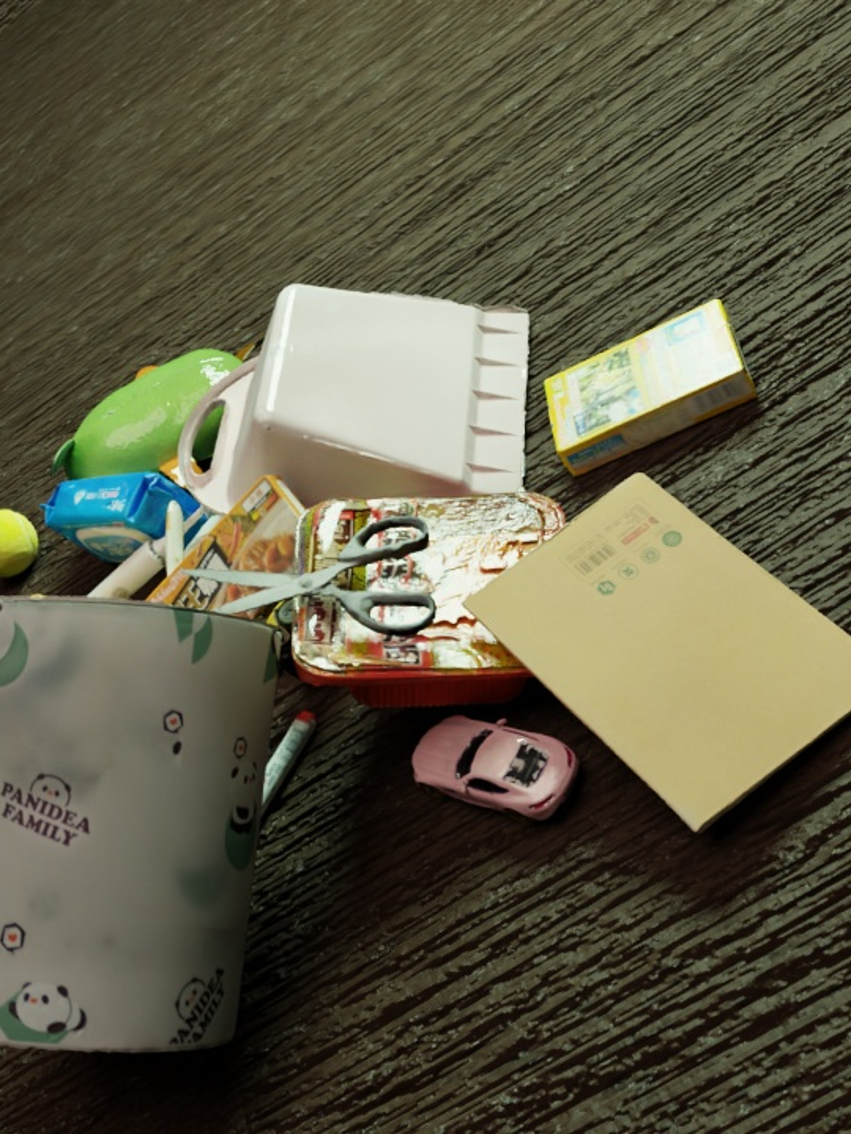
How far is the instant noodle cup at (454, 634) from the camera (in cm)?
96.6
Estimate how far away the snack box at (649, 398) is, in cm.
104.6
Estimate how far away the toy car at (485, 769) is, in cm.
90.8
